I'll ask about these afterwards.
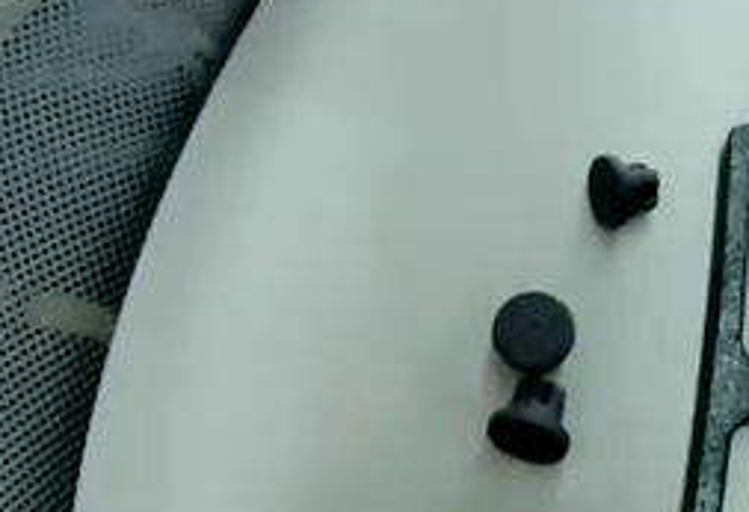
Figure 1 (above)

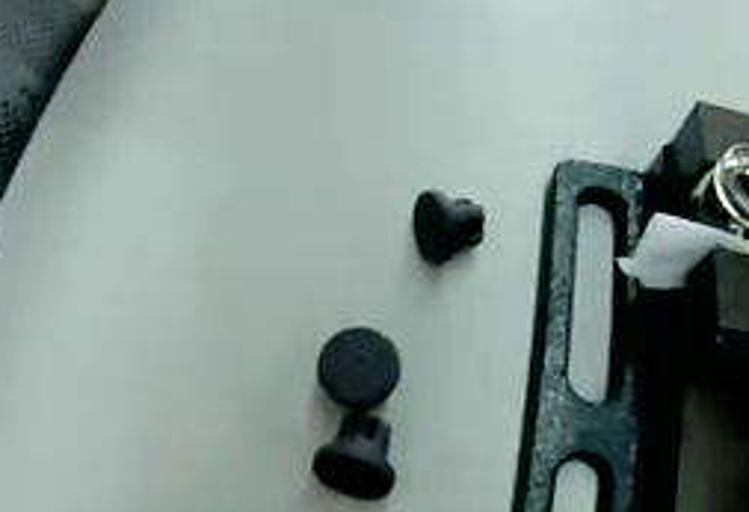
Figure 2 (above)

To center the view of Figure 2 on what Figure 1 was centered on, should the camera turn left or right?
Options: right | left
left
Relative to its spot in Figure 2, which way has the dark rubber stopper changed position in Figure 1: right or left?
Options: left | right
right
